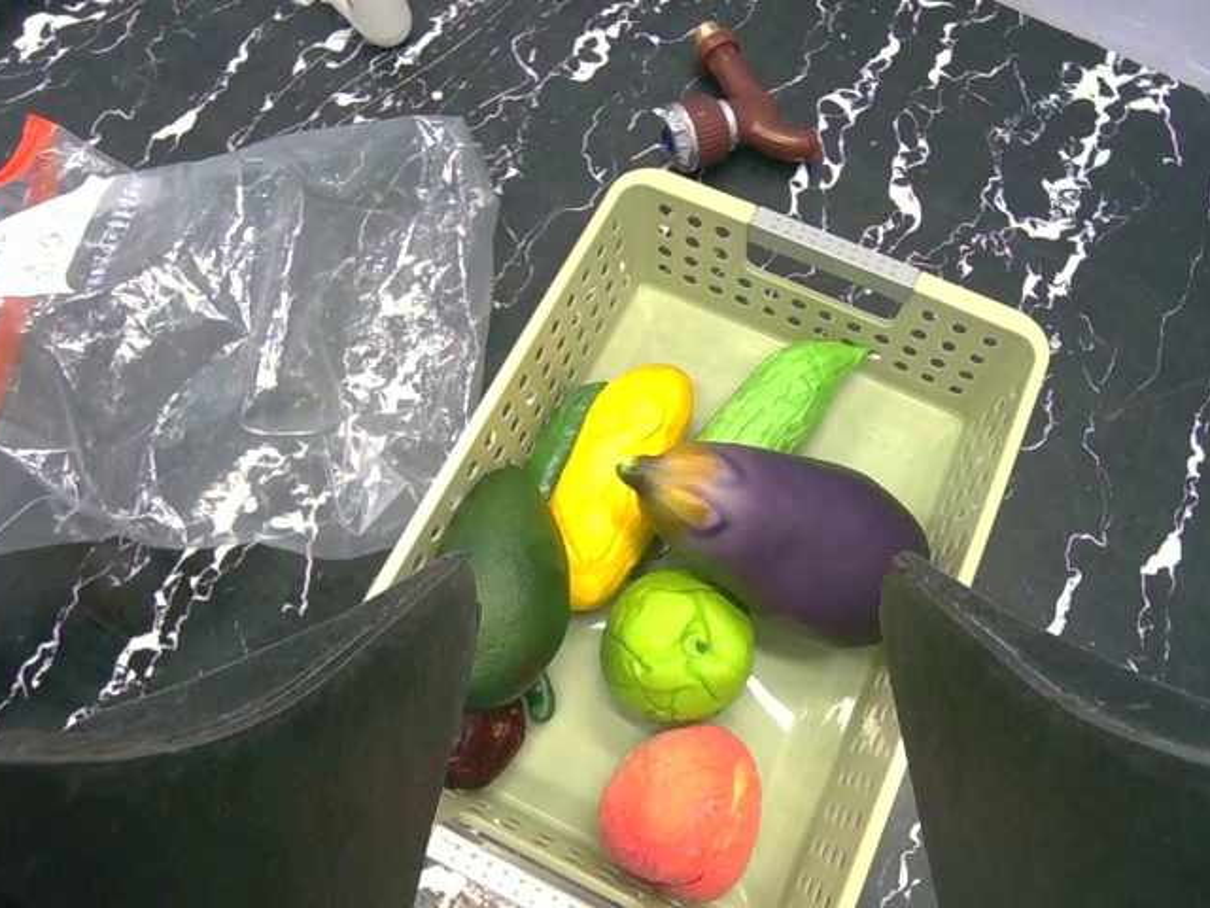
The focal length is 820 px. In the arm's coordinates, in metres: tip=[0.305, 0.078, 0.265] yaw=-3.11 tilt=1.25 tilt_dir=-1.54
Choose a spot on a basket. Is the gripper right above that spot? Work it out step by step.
Basket: at (660, 294)
Where the gripper would land: (673, 684)
Gap right in the image ≈ -0.006 m
Gap up in the image ≈ 0.212 m
Image right, in the arm's axes = (cos(yaw), sin(yaw)) = (cos(-3.11), sin(-3.11)) = (-1.000, -0.032)
Image up, in the arm's axes = (-sin(yaw), cos(yaw)) = (0.032, -1.000)
Move = gap right × image right + gap up × image up = -0.006 × (-1.000, -0.032) + 0.212 × (0.032, -1.000) = (0.013, -0.212) m
Goal = tip + move = (0.305, 0.078) + (0.013, -0.212) = (0.318, -0.134) m
Distance to move = √(0.013² + (-0.212)²) = 0.212 m
Lined up (within 0.02 m)? 0.212 ≥ 0.02, so no
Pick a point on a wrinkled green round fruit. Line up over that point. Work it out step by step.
Wrinkled green round fruit: at (677, 634)
Where the gripper would land: (673, 684)
Gap right in the image ≈ 0.002 m
Gap up in the image ≈ 0.019 m
Image right, in the arm's axes = (cos(yaw), sin(yaw)) = (cos(-3.11), sin(-3.11)) = (-1.000, -0.032)
Image up, in the arm's axes = (-sin(yaw), cos(yaw)) = (0.032, -1.000)
Move = gap right × image right + gap up × image up = 0.002 × (-1.000, -0.032) + 0.019 × (0.032, -1.000) = (-0.001, -0.019) m
Goal = tip + move = (0.305, 0.078) + (-0.001, -0.019) = (0.304, 0.059) m
Distance to move = √((-0.001)² + (-0.019)²) = 0.019 m
Lined up to begin with (within 0.02 m)? 0.019 < 0.02, so yes
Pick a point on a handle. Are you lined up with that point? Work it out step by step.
Handle: at (800, 241)
Where the gripper would land: (673, 684)
Gap right in the image ≈ 0.057 m
Gap up in the image ≈ 0.190 m
Image right, in the arm's axes = (cos(yaw), sin(yaw)) = (cos(-3.11), sin(-3.11)) = (-1.000, -0.032)
Image up, in the arm's axes = (-sin(yaw), cos(yaw)) = (0.032, -1.000)
Move = gap right × image right + gap up × image up = 0.057 × (-1.000, -0.032) + 0.190 × (0.032, -1.000) = (-0.051, -0.192) m
Goal = tip + move = (0.305, 0.078) + (-0.051, -0.192) = (0.254, -0.114) m
Distance to move = √((-0.051)² + (-0.192)²) = 0.199 m
Lined up (within 0.02 m)? 0.199 ≥ 0.02, so no
